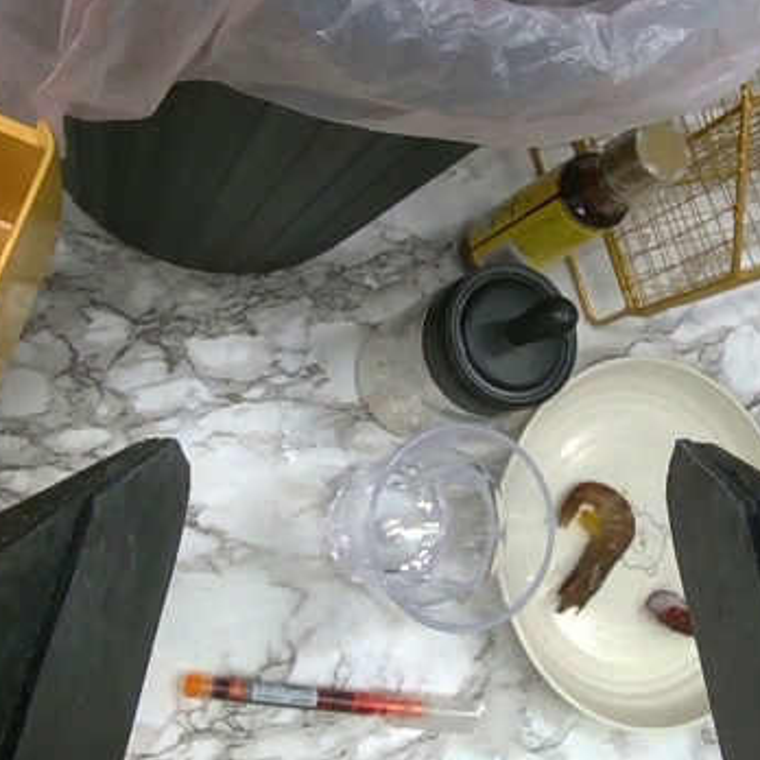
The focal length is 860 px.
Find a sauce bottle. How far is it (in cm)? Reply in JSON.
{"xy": [575, 202], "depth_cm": 38.1}
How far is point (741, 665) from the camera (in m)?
0.111
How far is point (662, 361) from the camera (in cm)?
48.5
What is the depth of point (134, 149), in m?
0.280
